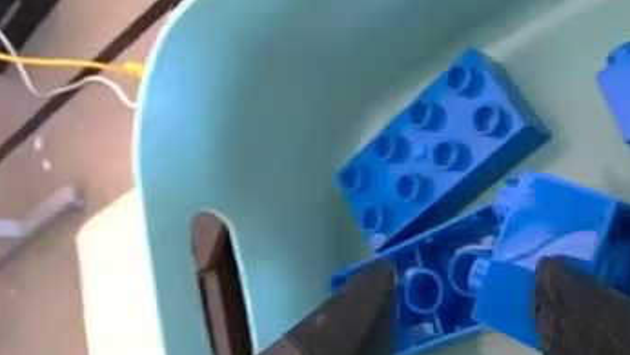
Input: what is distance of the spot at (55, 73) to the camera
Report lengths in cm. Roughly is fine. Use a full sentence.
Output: In camera coordinates, the spot at (55, 73) has a depth of 216 cm.
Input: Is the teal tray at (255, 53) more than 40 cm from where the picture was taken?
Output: No.
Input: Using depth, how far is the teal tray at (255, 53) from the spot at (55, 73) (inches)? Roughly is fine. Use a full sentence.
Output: As the crow flies, the teal tray at (255, 53) to the spot at (55, 73) is 86 in.
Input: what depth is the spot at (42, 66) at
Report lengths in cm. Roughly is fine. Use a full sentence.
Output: From the viewpoint of this photo, the spot at (42, 66) is 222 cm away.
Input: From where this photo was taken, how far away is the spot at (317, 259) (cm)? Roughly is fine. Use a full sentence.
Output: The estimated depth of the spot at (317, 259) from the camera is 20 cm.
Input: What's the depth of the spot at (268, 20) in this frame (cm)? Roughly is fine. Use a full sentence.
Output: The distance from the camera to the spot at (268, 20) is 16 cm.
